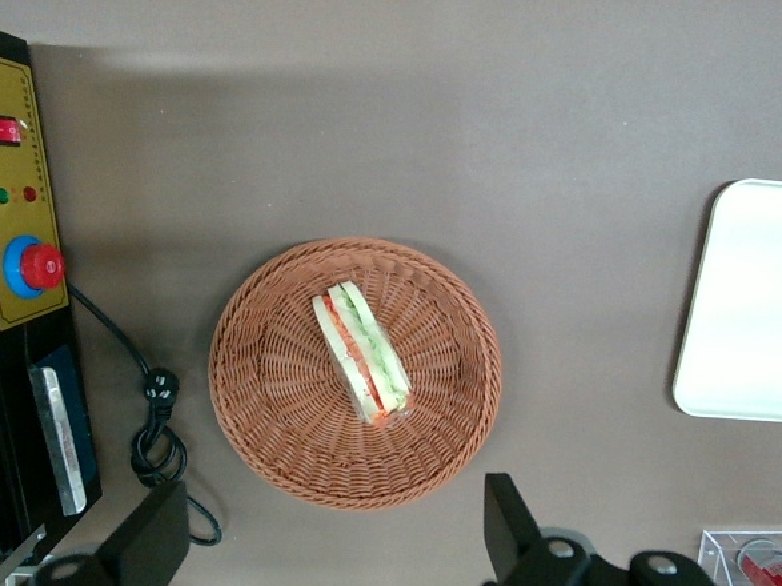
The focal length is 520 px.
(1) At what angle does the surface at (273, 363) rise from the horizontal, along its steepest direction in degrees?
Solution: 3
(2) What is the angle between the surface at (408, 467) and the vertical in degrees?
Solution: 33
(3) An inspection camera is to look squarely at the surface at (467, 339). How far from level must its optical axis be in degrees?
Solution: 28
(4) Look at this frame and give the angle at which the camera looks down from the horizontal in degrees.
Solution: 77
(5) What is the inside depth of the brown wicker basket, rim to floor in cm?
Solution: 4.5
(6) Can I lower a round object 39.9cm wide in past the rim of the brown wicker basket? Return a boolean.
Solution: False
